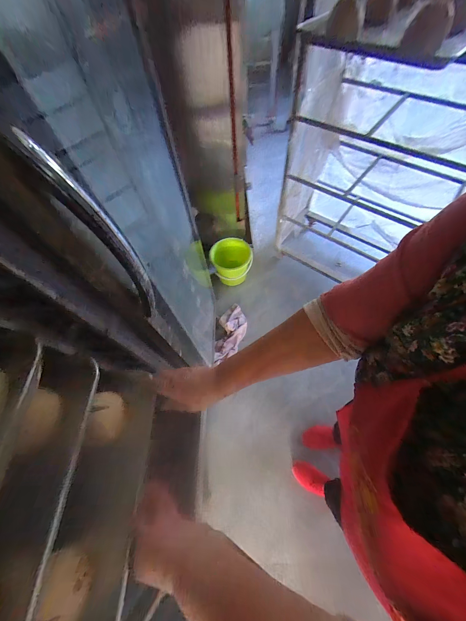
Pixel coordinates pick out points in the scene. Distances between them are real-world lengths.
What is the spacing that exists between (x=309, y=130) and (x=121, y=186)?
30.81 inches

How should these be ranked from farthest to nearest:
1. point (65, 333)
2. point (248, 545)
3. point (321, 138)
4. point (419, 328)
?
point (321, 138) > point (248, 545) > point (65, 333) > point (419, 328)

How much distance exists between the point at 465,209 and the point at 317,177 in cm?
125.0

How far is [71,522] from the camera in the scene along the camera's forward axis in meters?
0.363

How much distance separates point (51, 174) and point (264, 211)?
5.416 feet

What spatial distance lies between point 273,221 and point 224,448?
1.438m

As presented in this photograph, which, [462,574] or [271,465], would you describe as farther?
[271,465]

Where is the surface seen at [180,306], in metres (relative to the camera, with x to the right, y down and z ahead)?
(-0.285, -0.020, 1.258)

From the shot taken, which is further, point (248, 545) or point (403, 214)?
point (403, 214)

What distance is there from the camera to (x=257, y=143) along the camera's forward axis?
1.712 m

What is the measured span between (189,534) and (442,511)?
281mm

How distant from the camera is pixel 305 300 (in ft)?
4.919

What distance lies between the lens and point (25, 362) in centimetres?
29.3

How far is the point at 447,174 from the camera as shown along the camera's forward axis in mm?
998

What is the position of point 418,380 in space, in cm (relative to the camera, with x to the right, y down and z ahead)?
(16.7, 6.3, 21.0)

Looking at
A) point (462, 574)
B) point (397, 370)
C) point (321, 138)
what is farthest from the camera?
point (321, 138)

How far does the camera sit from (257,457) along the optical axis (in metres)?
1.043

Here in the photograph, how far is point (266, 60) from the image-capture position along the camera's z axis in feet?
5.914

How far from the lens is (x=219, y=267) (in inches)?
53.17

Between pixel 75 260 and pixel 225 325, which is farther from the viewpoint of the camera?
pixel 225 325

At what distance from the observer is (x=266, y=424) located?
3.576 ft

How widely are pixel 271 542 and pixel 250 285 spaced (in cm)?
120.6

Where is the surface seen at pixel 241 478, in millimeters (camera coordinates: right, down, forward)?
(35, 726, 1009)
